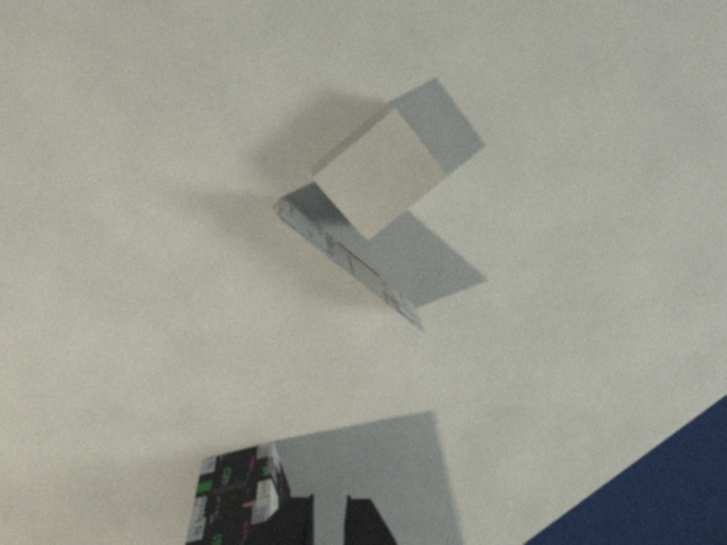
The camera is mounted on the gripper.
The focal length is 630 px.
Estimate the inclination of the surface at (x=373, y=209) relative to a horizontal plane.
0 deg
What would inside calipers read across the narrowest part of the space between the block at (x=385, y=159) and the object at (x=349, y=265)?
0.8in
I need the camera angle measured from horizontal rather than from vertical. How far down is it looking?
67 deg
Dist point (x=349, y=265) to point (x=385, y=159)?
3.2in
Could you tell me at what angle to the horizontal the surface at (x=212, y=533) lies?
90 deg
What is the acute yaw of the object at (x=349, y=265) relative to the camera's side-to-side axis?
42 deg
